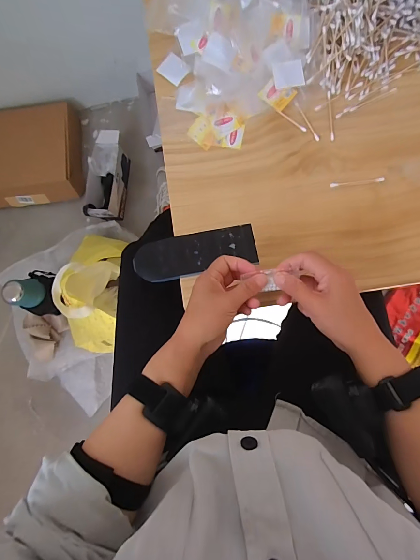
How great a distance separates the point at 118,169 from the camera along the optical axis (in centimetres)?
96.1

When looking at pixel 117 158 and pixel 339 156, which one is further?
pixel 117 158

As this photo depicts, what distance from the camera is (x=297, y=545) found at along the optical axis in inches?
6.87

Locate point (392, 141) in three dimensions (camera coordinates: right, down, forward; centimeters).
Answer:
(25.9, -19.7, 43.3)

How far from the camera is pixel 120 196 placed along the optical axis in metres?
1.00

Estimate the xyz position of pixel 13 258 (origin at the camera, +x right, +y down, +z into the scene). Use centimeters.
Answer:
(-68.7, -7.4, 106.6)

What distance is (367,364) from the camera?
284 millimetres

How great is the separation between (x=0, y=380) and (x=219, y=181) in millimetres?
983

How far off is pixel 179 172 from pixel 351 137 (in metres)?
0.25

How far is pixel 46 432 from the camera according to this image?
3.292 feet

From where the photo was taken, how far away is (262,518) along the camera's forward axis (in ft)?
0.61

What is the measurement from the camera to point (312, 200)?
42.4 cm

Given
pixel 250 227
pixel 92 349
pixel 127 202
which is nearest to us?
pixel 250 227

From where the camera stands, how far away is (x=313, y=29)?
1.467ft

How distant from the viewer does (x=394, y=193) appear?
1.378 ft

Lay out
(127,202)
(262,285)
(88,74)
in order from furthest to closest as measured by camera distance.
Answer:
(88,74) > (127,202) > (262,285)

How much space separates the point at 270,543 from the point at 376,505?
2.69 inches

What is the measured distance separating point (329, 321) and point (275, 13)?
0.45 metres

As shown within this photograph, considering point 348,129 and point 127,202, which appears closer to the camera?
point 348,129

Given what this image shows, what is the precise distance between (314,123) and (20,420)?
1149 mm

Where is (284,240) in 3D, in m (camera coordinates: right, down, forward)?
(0.105, -0.056, 0.428)

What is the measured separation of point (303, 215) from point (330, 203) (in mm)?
40

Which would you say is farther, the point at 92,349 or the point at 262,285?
the point at 92,349
